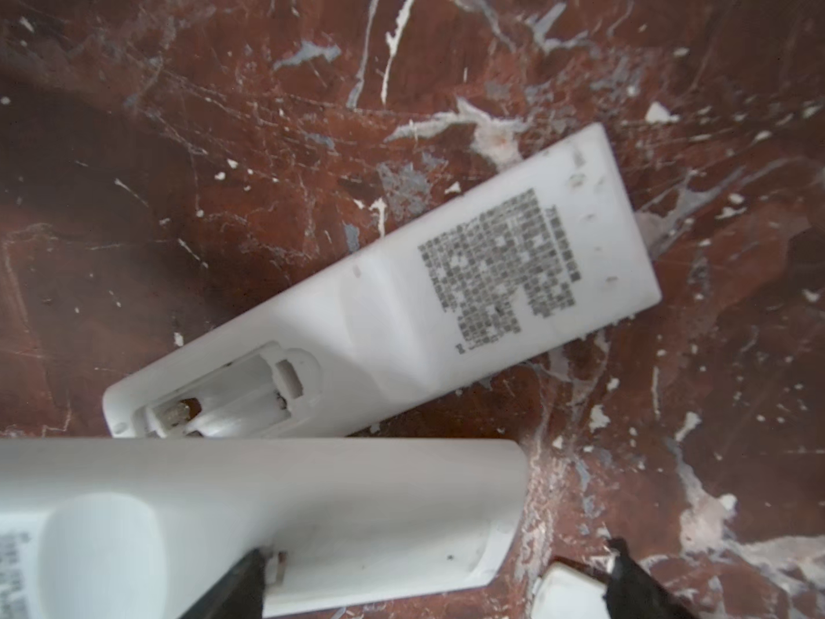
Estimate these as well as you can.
If the robot picked up the open remote seen at (400,313), it would carry it to the cover seen at (574,601) by moving it to the right in the frame.
Sliding the open remote seen at (400,313) over to the cover seen at (574,601) would move it in the image in this vertical direction: down.
